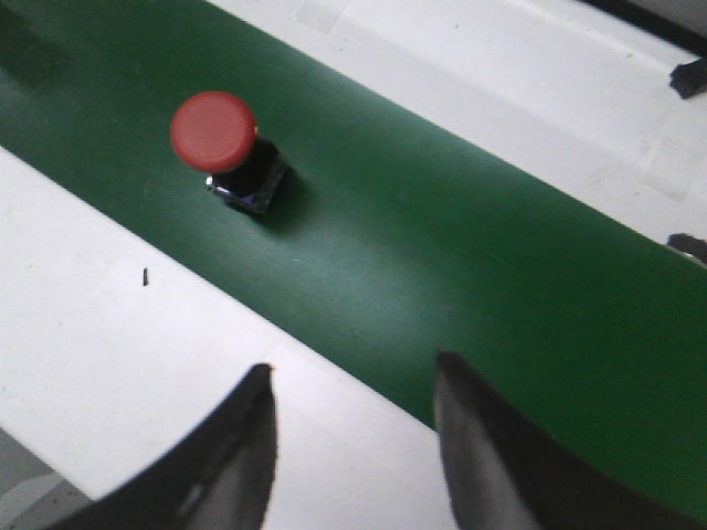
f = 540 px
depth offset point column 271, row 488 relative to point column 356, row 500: -233 mm
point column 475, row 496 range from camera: 87 mm
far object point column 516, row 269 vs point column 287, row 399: point column 287, row 399
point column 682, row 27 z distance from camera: 388 mm
